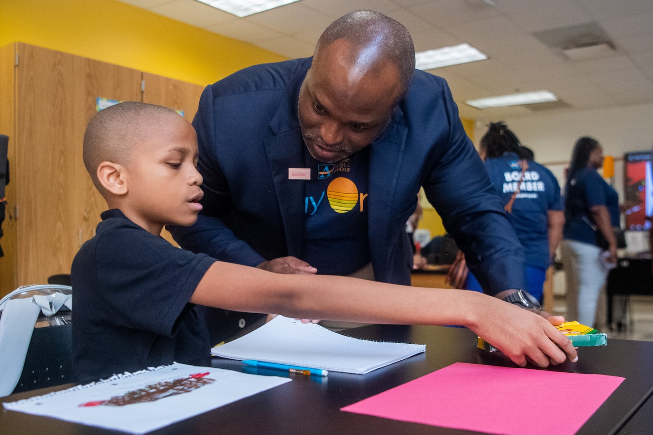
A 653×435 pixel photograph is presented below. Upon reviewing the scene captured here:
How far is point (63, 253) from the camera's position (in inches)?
146

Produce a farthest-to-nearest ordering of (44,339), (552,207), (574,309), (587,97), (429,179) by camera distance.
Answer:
(587,97) → (574,309) → (552,207) → (429,179) → (44,339)

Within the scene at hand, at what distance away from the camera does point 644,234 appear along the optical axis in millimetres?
7237

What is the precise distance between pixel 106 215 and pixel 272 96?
549 millimetres

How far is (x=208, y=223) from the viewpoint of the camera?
1388mm

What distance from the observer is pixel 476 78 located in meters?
7.08

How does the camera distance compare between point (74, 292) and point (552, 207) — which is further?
point (552, 207)

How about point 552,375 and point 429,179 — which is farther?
point 429,179

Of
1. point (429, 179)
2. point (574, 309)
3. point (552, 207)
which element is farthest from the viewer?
point (574, 309)

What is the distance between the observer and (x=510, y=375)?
2.59 feet

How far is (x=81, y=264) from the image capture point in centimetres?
87

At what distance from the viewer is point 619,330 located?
5881mm

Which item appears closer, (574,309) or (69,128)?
(69,128)

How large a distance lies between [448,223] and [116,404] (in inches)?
39.4

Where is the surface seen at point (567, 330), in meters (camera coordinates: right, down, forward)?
(0.40, 0.19, 1.00)

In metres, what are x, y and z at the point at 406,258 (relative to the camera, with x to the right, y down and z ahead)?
(0.22, 0.11, 1.65)

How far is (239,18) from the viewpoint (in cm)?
510

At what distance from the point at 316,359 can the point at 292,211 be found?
56cm

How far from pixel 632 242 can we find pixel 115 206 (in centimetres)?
709

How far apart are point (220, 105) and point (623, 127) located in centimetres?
858

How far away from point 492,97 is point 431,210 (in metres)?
1.99

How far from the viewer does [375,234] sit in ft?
4.51

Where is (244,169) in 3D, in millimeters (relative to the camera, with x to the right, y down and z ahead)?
(-188, -111, 1370)
